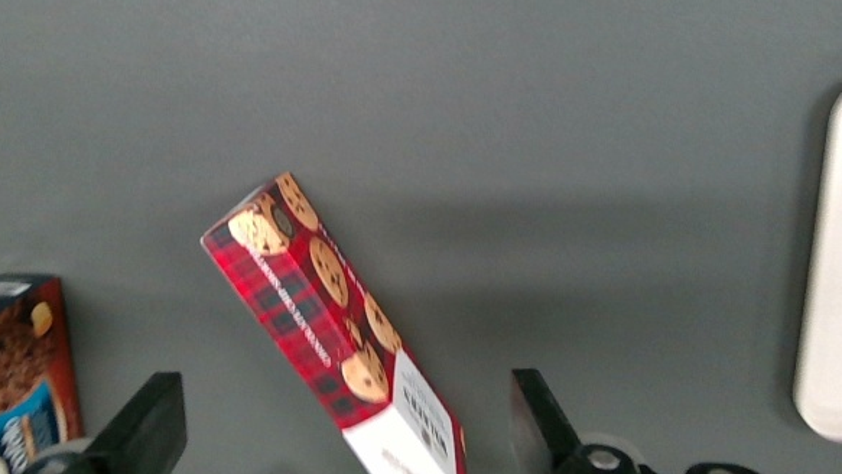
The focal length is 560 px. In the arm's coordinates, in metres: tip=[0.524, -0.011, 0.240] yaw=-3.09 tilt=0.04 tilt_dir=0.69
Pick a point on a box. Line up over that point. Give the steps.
Box: at (272, 246)
Where the gripper would land: (374, 205)
Offset right in the picture ≈ -0.053 m
Offset up in the picture ≈ -0.005 m
Picture right, in the arm's axes = (cos(yaw), sin(yaw)) = (cos(-3.09), sin(-3.09)) = (-0.999, -0.052)
Picture up, in the arm's axes = (-sin(yaw), cos(yaw)) = (0.052, -0.999)
Move = offset right × picture right + offset up × picture up = -0.053 × (-0.999, -0.052) + (-0.005) × (0.052, -0.999) = (0.053, 0.008) m
Goal = tip + move = (0.524, -0.011) + (0.053, 0.008) = (0.577, -0.003) m
Distance to move = √(0.053² + 0.008²) = 0.054 m
Lined up already (within 0.02 m)? 0.054 ≥ 0.02, so no
